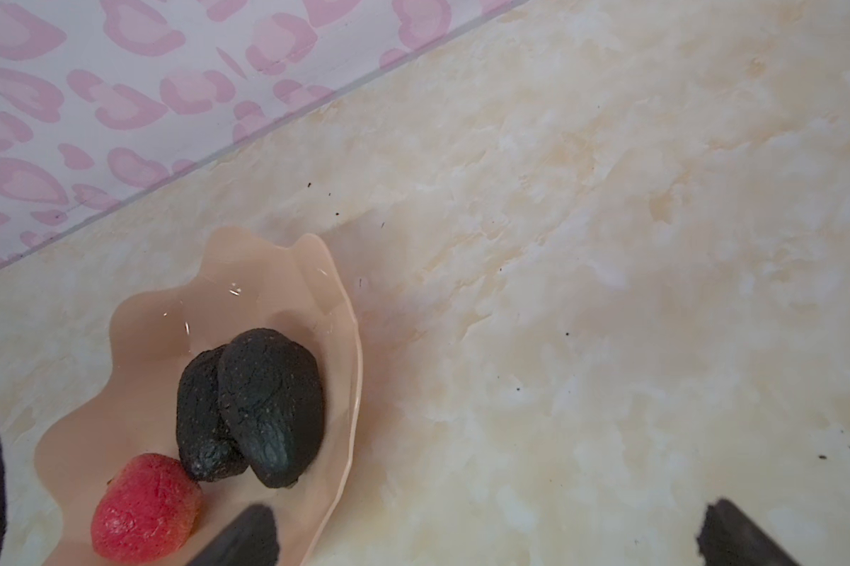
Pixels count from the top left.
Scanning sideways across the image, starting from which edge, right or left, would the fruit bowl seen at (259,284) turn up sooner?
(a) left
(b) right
a
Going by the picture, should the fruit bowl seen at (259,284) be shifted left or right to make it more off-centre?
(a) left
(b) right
a
